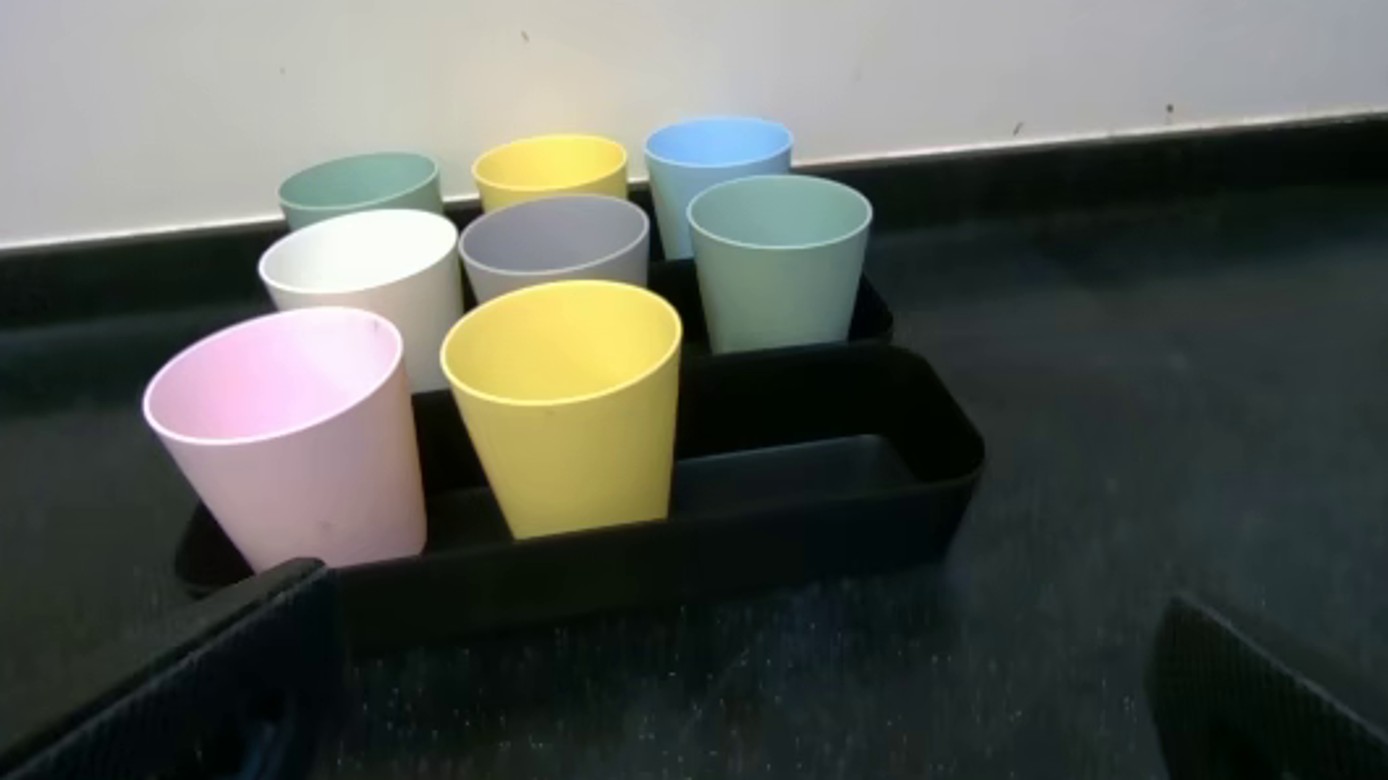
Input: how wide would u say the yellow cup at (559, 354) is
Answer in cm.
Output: 6.2 centimeters
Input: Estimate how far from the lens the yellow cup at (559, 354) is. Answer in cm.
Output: 29.0 centimeters
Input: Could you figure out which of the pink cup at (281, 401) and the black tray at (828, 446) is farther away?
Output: the black tray
